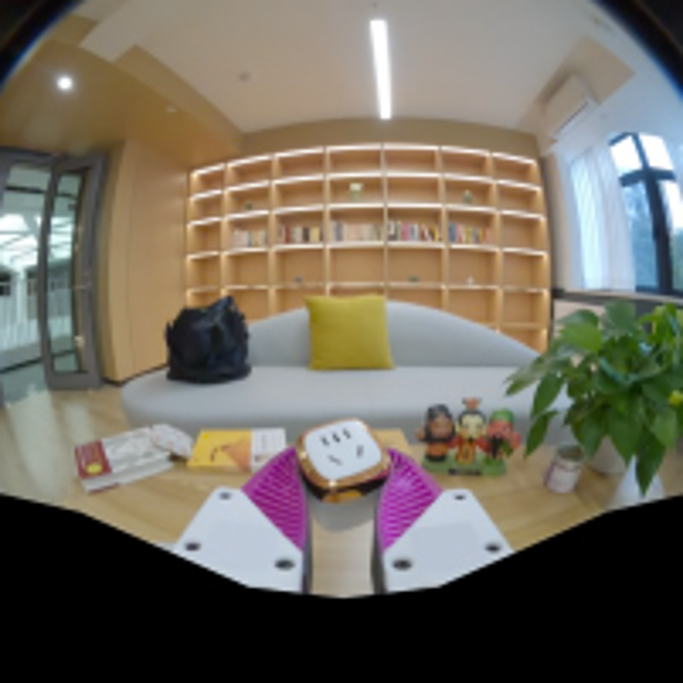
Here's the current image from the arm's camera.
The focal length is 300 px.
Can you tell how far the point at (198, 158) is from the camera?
240 cm
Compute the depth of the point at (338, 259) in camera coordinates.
289 cm
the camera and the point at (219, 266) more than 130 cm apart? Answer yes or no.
yes
